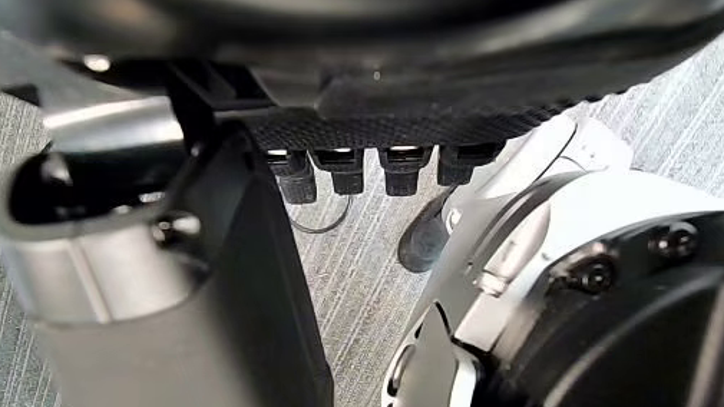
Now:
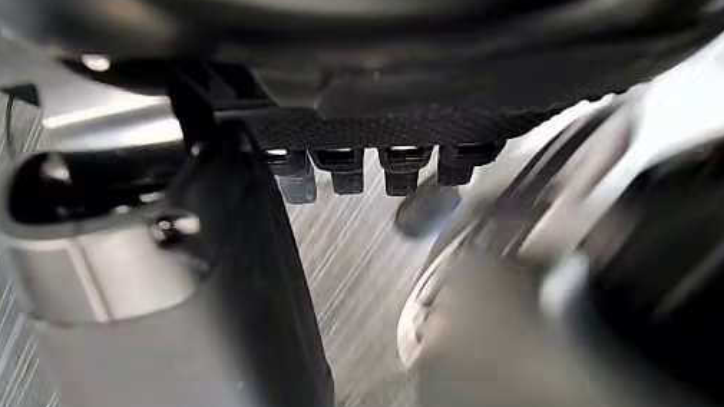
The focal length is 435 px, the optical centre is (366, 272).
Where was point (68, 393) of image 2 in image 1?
on the gripper
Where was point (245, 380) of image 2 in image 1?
on the gripper
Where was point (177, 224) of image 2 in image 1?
on the gripper
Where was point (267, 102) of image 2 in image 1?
on the gripper
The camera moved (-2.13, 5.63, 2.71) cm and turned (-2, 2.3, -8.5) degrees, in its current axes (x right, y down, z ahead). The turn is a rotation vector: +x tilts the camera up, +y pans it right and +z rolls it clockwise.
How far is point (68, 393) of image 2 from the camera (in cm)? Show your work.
Same point in image 1: it moves with the camera, so can't triangulate
Depth by eye ≈ 4.6 cm
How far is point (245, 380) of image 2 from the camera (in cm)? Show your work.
Same point in image 1: it moves with the camera, so can't triangulate
Depth by eye ≈ 4.8 cm
